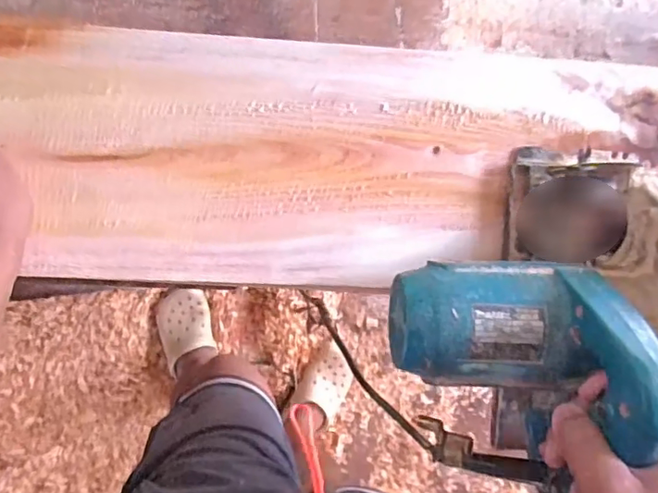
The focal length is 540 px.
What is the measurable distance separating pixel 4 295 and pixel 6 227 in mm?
51

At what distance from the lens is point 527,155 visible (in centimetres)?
44.7

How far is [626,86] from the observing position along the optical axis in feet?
1.481

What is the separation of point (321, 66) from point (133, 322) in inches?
35.21

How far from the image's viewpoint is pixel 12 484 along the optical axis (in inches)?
44.03

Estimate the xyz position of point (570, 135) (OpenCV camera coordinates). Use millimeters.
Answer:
(202, -93, 453)

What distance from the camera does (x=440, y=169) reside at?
17.48 inches

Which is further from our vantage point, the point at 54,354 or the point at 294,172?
the point at 54,354

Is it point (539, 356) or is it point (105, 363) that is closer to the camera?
point (539, 356)

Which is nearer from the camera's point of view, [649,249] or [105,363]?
[649,249]

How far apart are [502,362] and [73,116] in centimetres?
36.8

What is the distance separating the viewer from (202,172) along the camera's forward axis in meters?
0.428

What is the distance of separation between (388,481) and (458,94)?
1.110 m

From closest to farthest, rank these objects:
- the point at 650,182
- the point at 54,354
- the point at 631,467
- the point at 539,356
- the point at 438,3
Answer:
the point at 631,467 < the point at 539,356 < the point at 650,182 < the point at 438,3 < the point at 54,354

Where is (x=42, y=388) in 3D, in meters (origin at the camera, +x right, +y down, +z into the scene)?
(-0.598, 0.295, 1.121)

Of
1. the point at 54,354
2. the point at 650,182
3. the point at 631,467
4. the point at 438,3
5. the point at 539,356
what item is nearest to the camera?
the point at 631,467

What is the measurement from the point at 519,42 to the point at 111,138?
41.30 inches

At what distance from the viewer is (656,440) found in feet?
0.980

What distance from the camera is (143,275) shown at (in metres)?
0.431

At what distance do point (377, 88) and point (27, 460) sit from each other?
1.108 meters

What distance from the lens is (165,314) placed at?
3.802 feet

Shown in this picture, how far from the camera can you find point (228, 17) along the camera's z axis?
1.580 ft

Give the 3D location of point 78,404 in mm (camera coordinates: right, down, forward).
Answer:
(-535, 337, 1148)
